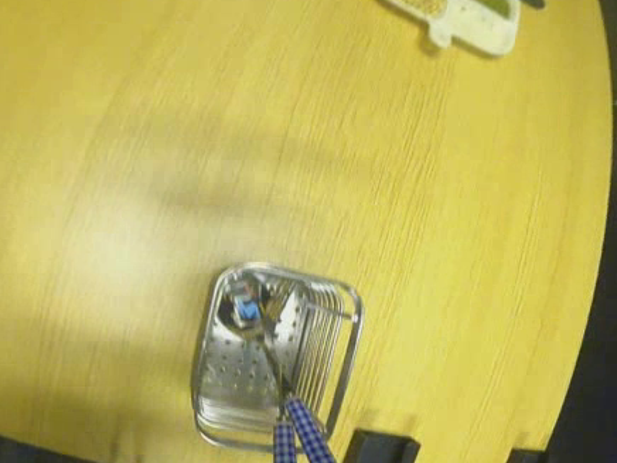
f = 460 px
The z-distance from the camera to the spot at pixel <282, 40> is 35 centimetres.
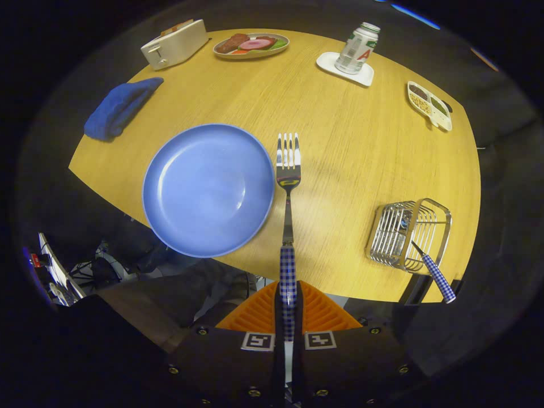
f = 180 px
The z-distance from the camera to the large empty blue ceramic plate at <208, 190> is 26 centimetres.
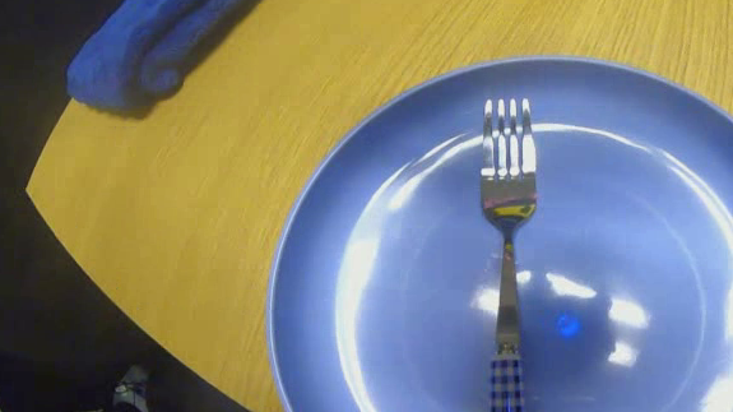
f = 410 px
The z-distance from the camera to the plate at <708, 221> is 11 centimetres.
